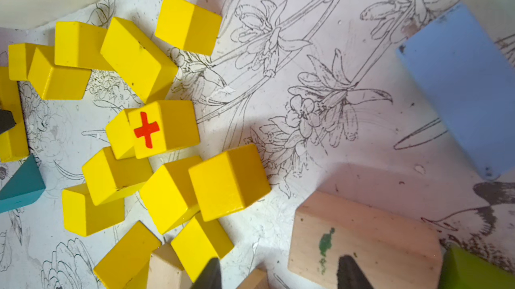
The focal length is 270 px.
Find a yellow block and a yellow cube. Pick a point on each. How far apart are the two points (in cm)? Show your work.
Yellow block: at (130, 52), depth ≈ 19.0 cm
Yellow cube: at (230, 181), depth ≈ 14.0 cm
Offset in the image plane ≈ 10.7 cm
Depth offset = 19.0 − 14.0 = 5.0 cm
Straight-line distance = √(offset in the image plane² + depth offset²) = √(10.7² + 5.0²) = 11.8 cm
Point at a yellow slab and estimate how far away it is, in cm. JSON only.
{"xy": [4, 90], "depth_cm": 27.8}
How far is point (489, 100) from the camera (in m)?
0.104
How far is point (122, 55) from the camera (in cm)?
19.4
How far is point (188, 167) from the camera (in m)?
0.171
